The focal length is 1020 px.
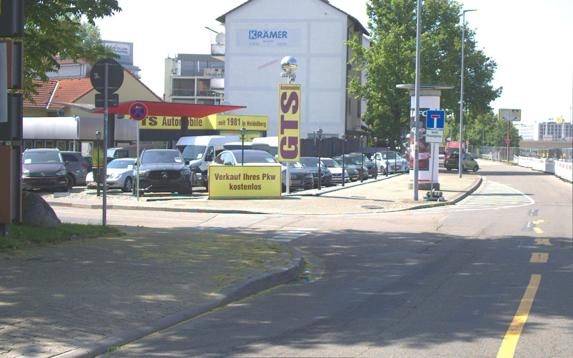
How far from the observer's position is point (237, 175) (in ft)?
109

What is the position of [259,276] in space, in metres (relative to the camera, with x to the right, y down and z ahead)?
(-0.31, 1.23, 12.57)

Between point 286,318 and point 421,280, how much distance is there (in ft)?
11.2

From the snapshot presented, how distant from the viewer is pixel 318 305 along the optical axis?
1119 cm

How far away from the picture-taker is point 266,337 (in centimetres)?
917

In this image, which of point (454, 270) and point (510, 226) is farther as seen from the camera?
point (510, 226)

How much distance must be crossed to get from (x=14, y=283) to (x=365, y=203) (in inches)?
859

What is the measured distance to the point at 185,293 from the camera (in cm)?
1115

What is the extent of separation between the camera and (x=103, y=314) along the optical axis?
965cm

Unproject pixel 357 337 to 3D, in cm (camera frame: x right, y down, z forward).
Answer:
(65, 143, 906)

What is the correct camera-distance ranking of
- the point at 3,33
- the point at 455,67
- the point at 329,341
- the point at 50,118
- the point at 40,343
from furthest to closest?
1. the point at 455,67
2. the point at 50,118
3. the point at 3,33
4. the point at 329,341
5. the point at 40,343

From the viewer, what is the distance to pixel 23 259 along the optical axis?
42.4 feet

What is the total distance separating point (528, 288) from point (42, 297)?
5617 millimetres

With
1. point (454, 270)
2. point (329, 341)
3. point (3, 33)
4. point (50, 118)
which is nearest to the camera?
point (329, 341)

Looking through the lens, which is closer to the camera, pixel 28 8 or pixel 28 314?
pixel 28 314

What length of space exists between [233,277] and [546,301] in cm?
368

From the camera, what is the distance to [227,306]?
35.5 feet

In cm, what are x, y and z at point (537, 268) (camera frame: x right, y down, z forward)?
(347, 127, 1399)

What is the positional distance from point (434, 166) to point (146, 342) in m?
33.9

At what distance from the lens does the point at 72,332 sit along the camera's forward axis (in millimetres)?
8765

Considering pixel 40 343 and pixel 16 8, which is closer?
pixel 40 343

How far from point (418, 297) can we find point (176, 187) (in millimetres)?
24102

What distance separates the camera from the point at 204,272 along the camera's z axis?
12.4 m
